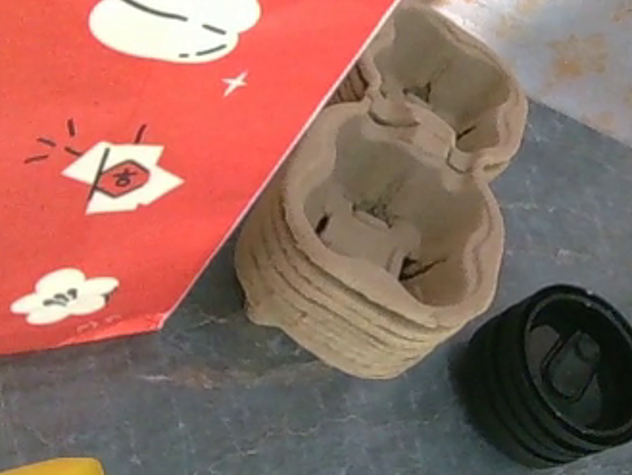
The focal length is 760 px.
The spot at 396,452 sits 391 millimetres from the camera.
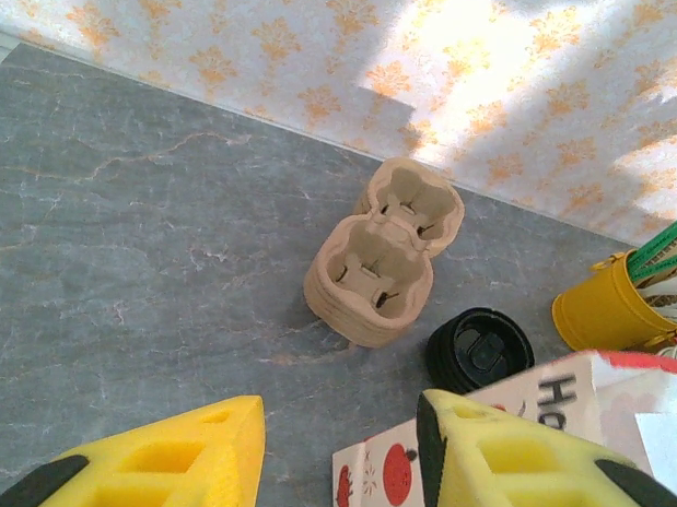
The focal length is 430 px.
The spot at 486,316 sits 434 millimetres from the camera.
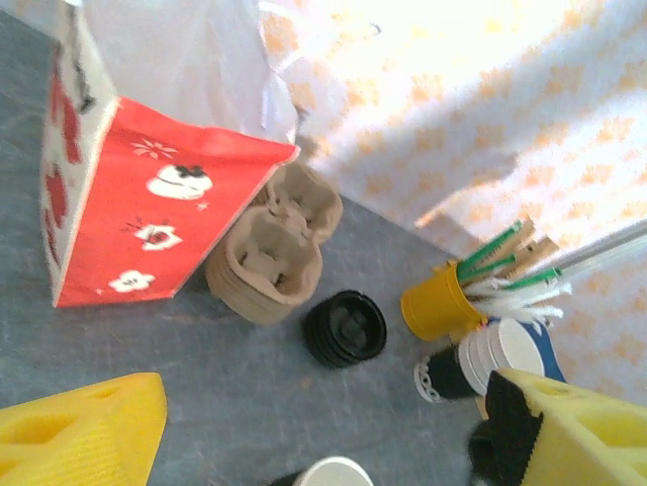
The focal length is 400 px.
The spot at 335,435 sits 473 millimetres from the camera.
